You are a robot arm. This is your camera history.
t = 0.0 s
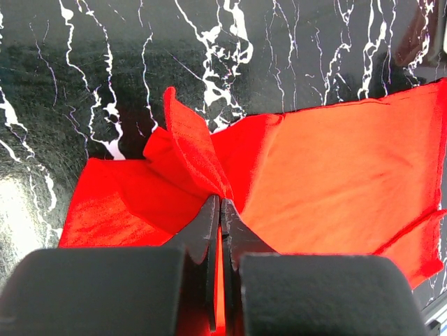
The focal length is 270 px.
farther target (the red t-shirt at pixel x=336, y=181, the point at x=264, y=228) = the red t-shirt at pixel x=336, y=181
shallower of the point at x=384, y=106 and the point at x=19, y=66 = the point at x=19, y=66
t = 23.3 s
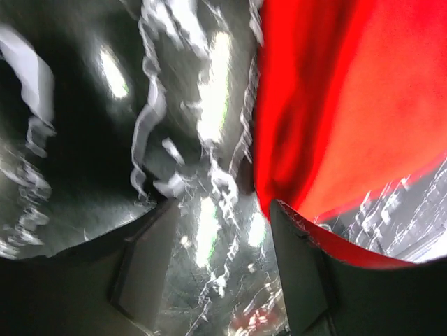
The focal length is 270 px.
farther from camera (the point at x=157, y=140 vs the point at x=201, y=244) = the point at x=201, y=244
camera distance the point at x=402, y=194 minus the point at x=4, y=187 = 24.7 centimetres
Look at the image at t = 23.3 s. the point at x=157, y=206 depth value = 12.7 centimetres
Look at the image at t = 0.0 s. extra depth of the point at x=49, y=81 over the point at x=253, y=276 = 15.5 centimetres
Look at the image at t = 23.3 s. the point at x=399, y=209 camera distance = 37.9 centimetres
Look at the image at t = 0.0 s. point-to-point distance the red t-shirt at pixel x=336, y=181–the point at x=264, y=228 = 12.2 centimetres
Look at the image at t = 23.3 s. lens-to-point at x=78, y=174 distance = 11.6 centimetres
